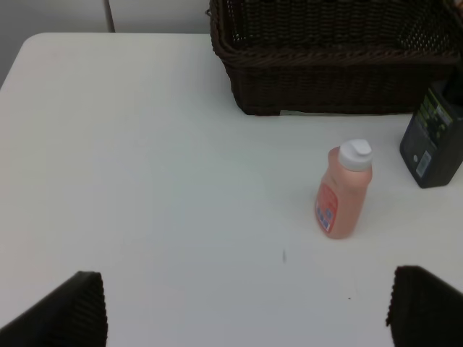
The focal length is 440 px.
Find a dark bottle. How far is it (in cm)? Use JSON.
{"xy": [432, 138], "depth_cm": 45.0}
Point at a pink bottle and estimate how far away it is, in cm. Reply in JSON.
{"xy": [343, 191], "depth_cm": 38.9}
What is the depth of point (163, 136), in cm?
53.2
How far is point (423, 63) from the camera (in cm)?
47.2
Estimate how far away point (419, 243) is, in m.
0.44
